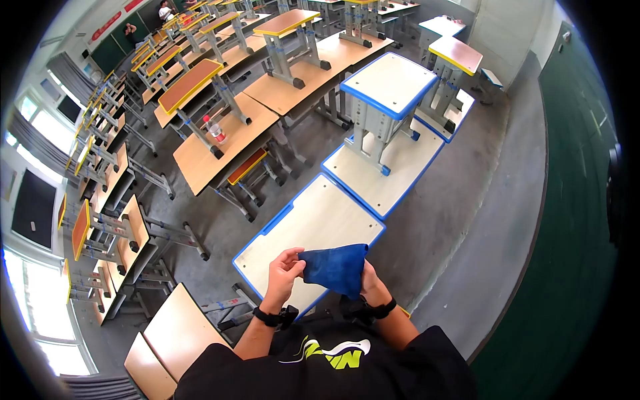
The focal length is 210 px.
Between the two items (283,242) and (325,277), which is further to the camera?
(283,242)

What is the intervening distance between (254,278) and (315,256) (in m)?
0.495

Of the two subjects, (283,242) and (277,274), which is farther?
(283,242)

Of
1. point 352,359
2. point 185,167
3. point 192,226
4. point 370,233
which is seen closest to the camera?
point 352,359

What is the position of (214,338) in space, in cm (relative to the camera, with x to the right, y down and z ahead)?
(-47.5, 68.4, 72.6)

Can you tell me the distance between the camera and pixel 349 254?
0.395 metres

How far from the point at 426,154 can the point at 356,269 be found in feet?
2.651

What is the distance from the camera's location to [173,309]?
78.0cm

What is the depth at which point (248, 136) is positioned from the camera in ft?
3.573

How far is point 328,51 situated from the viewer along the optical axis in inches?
51.94

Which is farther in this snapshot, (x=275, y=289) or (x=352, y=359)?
(x=275, y=289)

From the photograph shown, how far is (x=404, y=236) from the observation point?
4.995 ft

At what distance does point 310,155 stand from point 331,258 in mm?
1417

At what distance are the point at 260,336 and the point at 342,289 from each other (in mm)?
228

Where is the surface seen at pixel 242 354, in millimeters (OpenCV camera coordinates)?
(-159, 360, 344)

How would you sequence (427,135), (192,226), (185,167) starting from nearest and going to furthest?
1. (427,135)
2. (185,167)
3. (192,226)

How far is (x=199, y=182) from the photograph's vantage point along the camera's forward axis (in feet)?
3.362

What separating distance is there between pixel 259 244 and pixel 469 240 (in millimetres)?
1533

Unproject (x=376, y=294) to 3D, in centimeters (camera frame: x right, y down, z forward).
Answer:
(14.4, 21.7, 40.7)

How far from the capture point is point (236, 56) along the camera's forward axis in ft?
4.556

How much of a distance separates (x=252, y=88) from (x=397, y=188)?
1122 millimetres

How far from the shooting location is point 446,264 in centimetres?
131.8

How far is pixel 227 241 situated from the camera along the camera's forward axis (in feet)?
5.359
